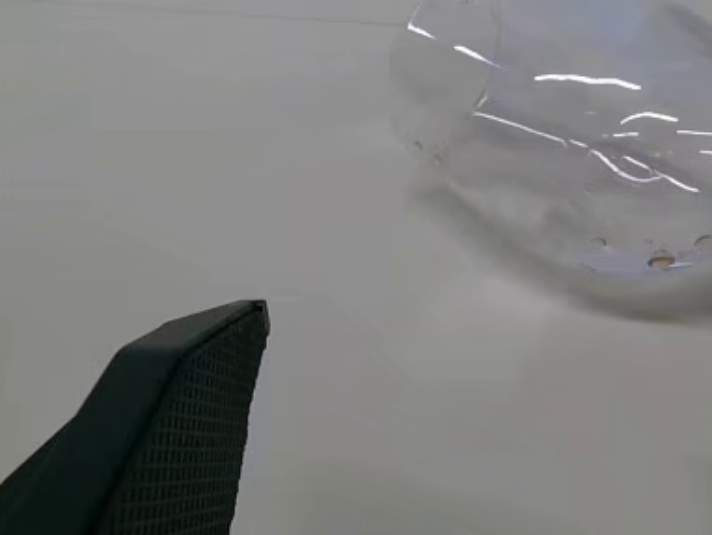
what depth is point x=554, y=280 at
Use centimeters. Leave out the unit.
19.0
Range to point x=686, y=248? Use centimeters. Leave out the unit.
16.1
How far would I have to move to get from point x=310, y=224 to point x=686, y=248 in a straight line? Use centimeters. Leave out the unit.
11.1
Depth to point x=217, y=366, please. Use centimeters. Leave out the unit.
8.5
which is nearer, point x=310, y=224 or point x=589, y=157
point x=589, y=157
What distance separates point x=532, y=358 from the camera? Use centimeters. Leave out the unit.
17.3
